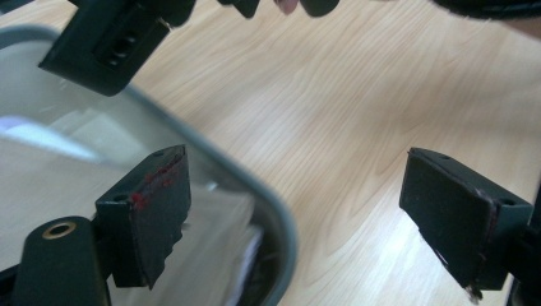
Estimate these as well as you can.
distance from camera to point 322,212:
9.3 inches
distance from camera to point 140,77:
12.1 inches
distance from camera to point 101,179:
7.0 inches
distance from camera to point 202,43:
13.4 inches
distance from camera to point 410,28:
14.6 inches
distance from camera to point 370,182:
9.9 inches
